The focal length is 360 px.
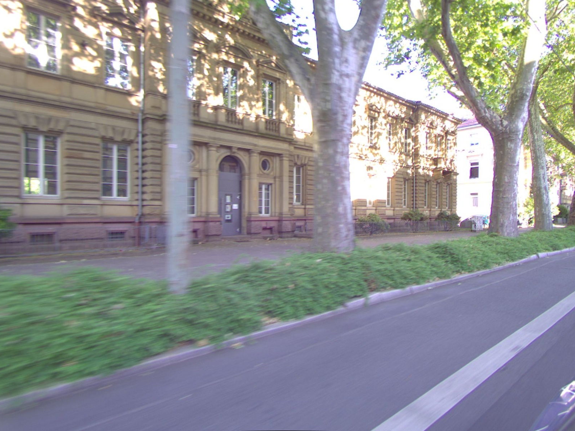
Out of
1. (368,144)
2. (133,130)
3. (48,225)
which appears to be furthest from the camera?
(368,144)

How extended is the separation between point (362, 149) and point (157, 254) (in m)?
17.6

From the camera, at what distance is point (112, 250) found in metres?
10.8

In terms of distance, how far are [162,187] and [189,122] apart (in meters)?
11.0

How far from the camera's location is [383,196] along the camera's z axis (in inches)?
1062

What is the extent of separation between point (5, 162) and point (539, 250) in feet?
61.1

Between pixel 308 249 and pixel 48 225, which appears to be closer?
pixel 308 249

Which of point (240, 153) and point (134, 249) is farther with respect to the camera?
point (240, 153)

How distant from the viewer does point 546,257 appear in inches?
477

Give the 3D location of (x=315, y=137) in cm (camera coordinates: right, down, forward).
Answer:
(54, -145, 685)

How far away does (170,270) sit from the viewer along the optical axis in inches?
347

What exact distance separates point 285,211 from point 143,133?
7942mm

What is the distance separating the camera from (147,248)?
13605mm

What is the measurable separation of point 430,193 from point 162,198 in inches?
960

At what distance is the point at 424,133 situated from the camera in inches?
1196

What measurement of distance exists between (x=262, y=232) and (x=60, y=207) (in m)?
9.11

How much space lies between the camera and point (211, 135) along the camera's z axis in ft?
52.7

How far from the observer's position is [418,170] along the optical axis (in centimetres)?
2991

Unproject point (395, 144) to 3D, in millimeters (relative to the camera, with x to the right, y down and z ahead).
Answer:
(8513, -5403, 28148)

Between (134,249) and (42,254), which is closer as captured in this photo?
(42,254)

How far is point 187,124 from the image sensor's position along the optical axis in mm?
4496

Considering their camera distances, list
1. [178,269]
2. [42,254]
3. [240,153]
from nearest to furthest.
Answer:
[178,269] < [42,254] < [240,153]

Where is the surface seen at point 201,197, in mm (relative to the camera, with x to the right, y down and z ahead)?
(-3937, -820, 16243)
